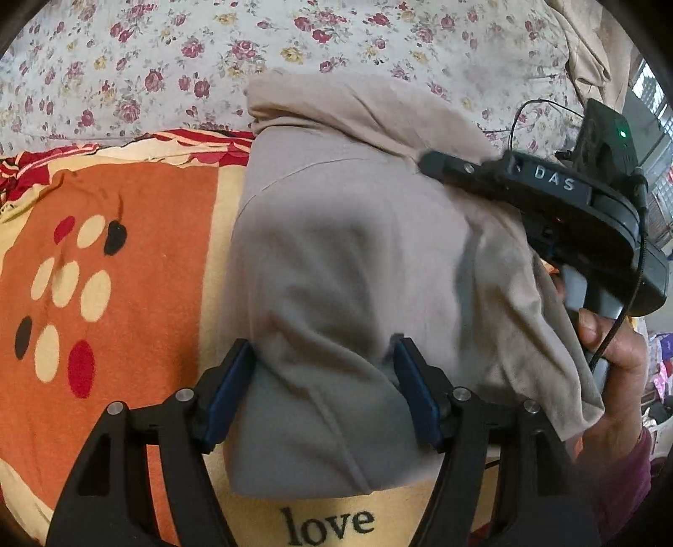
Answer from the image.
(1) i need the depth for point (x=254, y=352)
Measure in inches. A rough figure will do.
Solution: 4 inches.
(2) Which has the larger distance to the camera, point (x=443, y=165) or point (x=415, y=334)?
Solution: Point (x=443, y=165).
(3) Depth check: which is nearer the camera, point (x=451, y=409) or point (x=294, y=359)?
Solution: Point (x=451, y=409).
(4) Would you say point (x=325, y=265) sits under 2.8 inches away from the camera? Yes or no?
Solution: No.
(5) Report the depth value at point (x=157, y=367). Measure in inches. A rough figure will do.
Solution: 5 inches.
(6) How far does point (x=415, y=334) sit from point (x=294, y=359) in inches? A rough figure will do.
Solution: 2 inches.
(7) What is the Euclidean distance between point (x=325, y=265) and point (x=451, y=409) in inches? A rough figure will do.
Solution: 3 inches.
